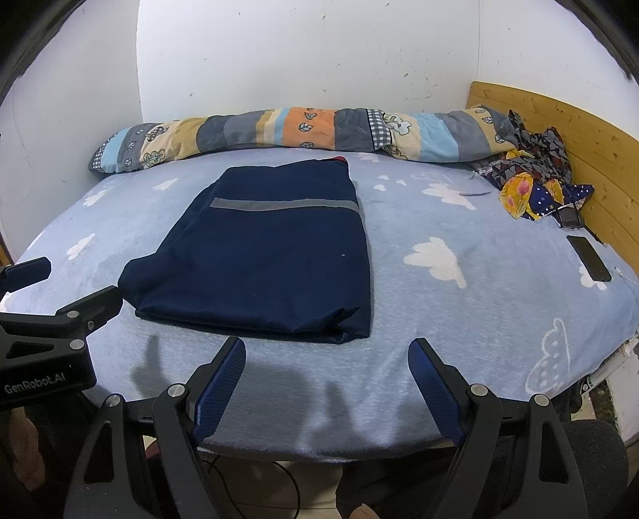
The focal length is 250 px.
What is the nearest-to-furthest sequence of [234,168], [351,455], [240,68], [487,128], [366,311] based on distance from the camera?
[351,455]
[366,311]
[234,168]
[487,128]
[240,68]

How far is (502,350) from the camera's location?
0.687ft

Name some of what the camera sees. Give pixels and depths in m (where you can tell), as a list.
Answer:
- navy garment [264, 263]: 0.246 m
- wooden headboard [558, 123]
- rolled quilt [279, 131]: 0.671 m
- phone [589, 257]

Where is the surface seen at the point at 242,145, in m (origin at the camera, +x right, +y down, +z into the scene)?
(-0.273, -0.418, 0.709)

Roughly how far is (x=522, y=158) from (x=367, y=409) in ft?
2.495

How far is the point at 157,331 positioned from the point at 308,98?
121.4 cm

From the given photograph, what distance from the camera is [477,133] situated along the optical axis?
0.575 m

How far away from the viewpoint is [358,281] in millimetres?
234

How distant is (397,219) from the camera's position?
38.1 cm

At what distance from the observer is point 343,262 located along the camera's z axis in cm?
24.6

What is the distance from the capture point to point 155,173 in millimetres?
629

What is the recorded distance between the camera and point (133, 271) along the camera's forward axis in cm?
20.2

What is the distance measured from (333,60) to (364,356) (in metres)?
1.277

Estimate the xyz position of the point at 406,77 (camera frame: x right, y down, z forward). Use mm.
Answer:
(415, -996, 916)

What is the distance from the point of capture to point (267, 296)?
8.64 inches

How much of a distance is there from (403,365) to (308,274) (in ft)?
0.408

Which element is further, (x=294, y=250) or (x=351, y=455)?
(x=294, y=250)

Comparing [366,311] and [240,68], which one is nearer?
[366,311]
